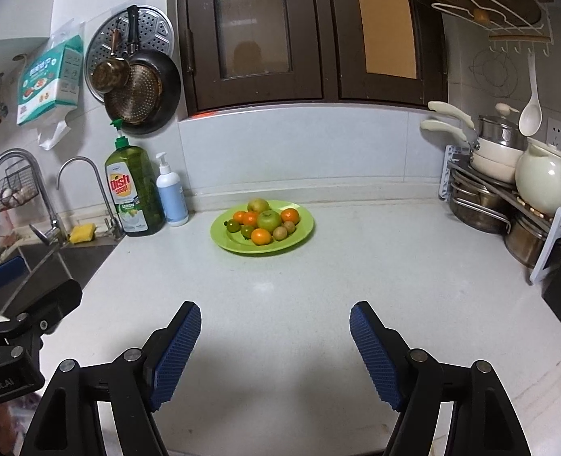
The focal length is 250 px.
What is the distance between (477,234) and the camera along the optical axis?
18.07 inches

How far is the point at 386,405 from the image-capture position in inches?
7.83

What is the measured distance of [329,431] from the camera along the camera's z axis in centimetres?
18.4

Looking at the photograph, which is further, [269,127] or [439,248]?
[269,127]

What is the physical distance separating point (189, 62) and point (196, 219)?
0.418 metres

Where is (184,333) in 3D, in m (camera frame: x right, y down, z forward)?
(-0.041, 0.045, 0.094)

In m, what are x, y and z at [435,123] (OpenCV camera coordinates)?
(0.387, -0.263, 0.496)

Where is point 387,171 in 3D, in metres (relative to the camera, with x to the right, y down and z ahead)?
(0.285, -0.152, 0.613)

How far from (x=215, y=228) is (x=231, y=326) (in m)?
0.255

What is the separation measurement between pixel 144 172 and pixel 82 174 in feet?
1.023

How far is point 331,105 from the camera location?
55.2cm

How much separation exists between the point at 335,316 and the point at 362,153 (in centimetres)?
43.3

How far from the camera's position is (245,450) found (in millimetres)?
169

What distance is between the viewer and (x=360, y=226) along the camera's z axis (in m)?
0.525

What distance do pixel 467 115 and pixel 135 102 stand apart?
78.9cm

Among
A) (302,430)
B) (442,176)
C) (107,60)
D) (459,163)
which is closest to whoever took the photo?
(302,430)

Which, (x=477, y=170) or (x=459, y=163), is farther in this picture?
(x=459, y=163)

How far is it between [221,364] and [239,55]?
2.206ft

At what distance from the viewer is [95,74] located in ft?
1.209

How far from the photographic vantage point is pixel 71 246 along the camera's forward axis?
22.67 inches

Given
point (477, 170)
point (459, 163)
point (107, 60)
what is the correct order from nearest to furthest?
point (107, 60) → point (477, 170) → point (459, 163)

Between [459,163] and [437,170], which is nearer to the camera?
[459,163]

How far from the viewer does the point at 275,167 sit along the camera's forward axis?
0.611 m
